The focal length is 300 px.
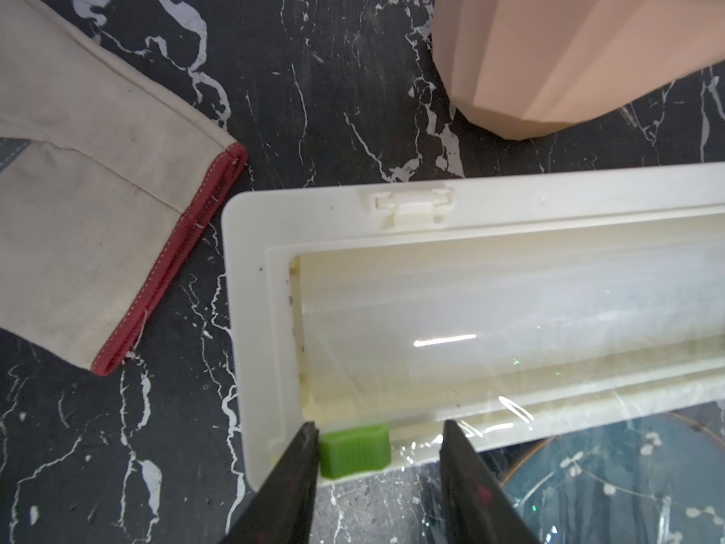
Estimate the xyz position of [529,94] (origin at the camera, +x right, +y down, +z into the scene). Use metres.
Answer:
(0.073, -0.073, 0.127)

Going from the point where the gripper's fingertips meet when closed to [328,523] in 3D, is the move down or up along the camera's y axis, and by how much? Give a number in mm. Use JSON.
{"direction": "down", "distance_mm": 84}

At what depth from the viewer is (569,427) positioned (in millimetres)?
108

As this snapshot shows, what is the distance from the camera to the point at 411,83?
0.18 meters

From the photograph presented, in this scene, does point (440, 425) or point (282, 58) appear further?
point (282, 58)

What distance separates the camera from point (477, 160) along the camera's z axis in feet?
0.60

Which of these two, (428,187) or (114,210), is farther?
(114,210)

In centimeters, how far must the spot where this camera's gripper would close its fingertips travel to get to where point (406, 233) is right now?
6.2

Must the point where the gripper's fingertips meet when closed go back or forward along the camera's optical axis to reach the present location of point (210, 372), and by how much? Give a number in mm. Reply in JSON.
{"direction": "forward", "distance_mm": 74}

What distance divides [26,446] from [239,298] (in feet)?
0.53

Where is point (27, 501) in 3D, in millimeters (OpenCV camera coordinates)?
(-163, 106, 163)

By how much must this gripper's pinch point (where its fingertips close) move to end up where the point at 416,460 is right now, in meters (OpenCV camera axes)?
(0.012, 0.012, 0.008)

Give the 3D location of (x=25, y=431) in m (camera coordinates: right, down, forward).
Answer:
(-0.165, 0.073, 0.163)

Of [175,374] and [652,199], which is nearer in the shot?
[652,199]

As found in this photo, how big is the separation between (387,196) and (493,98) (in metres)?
0.09

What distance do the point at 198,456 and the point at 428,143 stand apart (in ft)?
0.68

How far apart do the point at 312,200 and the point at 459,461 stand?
0.266 ft

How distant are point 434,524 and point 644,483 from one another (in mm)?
141

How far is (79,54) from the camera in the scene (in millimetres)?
152

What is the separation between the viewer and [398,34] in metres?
0.18

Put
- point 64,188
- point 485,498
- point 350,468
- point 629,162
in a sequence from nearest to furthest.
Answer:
point 485,498 → point 350,468 → point 64,188 → point 629,162

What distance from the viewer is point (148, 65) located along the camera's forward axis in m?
0.17

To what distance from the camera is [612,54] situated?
9.3 centimetres

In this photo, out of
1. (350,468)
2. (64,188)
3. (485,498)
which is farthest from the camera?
(64,188)

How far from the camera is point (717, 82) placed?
0.20 meters

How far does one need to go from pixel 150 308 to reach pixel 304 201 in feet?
0.39

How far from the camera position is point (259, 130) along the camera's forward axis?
17.2cm
